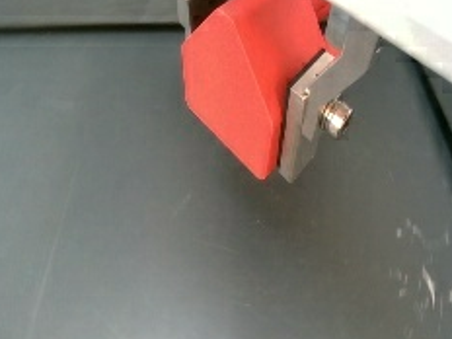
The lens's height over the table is 156 mm.
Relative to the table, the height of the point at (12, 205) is 0 mm.
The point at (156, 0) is 18 mm above the table.
